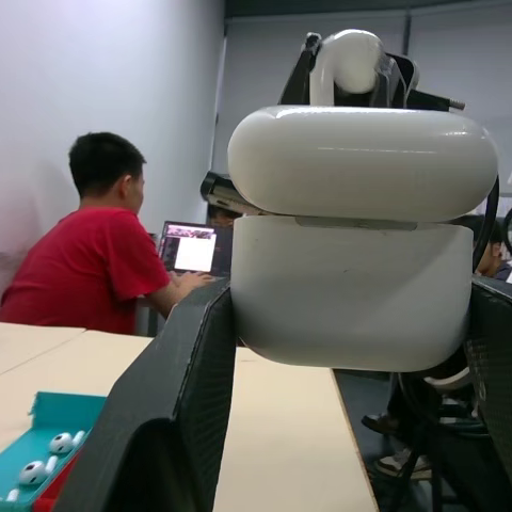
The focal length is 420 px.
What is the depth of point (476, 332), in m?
0.089
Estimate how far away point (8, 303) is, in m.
0.935
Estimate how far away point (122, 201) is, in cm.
107.0
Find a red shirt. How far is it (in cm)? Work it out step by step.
Position in the image: (79, 269)
Edges: (23, 261), (168, 275)
Span in the image = sqrt((168 - 23)**2 + (275 - 261)**2) = 146 px
Actual span ~ 32.6 cm
Depth = focal length * actual span / span in the image = 420 * 32.6 / 146 = 93.8 cm
